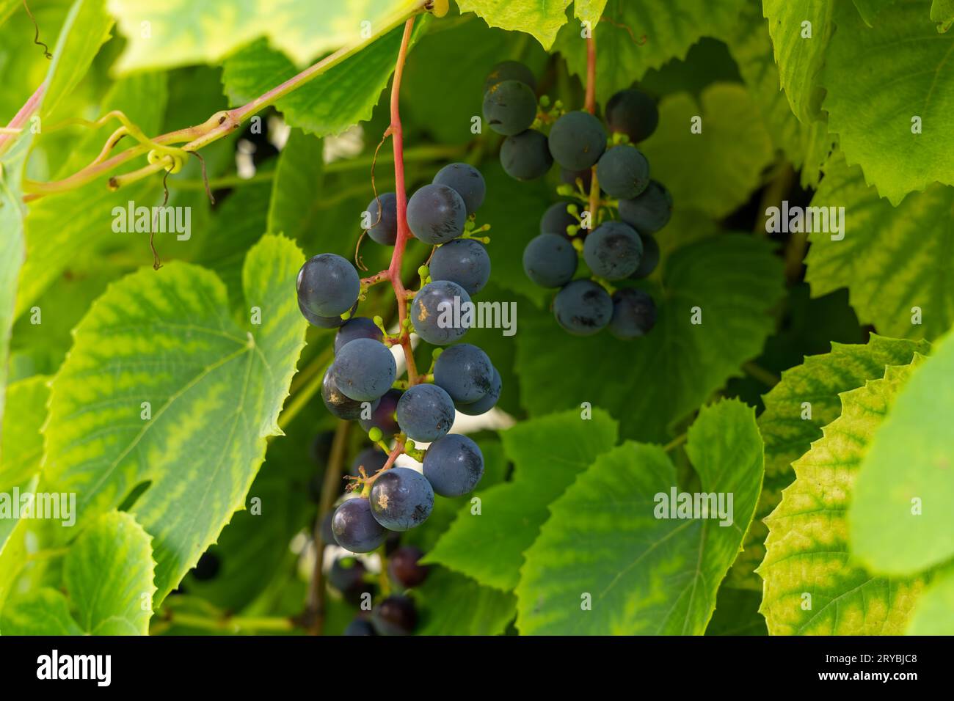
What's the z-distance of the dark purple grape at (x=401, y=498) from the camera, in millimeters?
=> That's 327 millimeters.
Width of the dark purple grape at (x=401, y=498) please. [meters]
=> Roughly 0.015 meters.
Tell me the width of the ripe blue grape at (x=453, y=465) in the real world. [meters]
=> Maybe 0.016 meters.
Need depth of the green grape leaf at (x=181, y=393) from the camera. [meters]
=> The camera is 0.416 meters from the green grape leaf at (x=181, y=393).
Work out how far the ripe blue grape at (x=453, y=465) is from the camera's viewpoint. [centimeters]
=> 33.3 centimeters from the camera.
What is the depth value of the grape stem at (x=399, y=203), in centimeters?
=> Its depth is about 34.9 centimeters.
